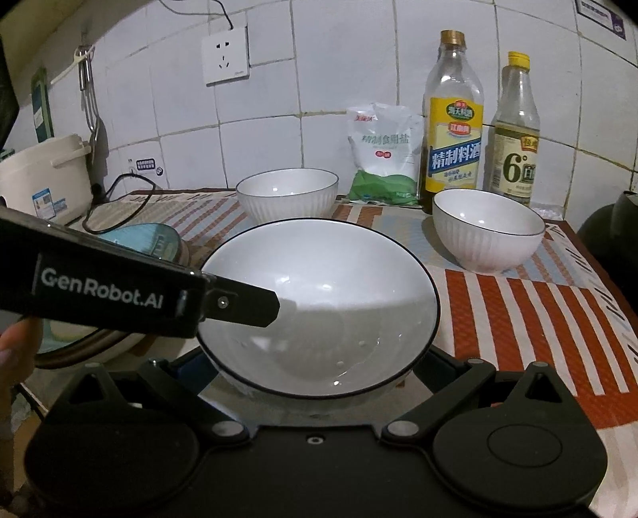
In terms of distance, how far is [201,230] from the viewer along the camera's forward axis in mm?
373

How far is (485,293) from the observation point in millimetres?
234

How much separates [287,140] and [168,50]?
1.008 feet

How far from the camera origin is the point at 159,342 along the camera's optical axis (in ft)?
0.665

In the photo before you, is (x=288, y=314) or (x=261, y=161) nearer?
(x=288, y=314)

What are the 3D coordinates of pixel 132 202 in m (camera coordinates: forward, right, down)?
(0.527, -0.384, -0.155)

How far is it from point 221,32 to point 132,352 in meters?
0.485

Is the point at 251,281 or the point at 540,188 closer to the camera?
the point at 251,281

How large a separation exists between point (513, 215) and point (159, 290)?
32.8 cm

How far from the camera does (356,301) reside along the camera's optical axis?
16.8 centimetres

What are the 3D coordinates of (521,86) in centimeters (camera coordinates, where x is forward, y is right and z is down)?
(25.6, 26.7, -24.6)

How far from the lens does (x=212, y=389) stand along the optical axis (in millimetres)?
170

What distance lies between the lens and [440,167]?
0.339 m

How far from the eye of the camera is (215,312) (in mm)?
90

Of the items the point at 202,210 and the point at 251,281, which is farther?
the point at 202,210

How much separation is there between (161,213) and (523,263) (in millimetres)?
532

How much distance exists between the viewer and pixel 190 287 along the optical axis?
0.250ft
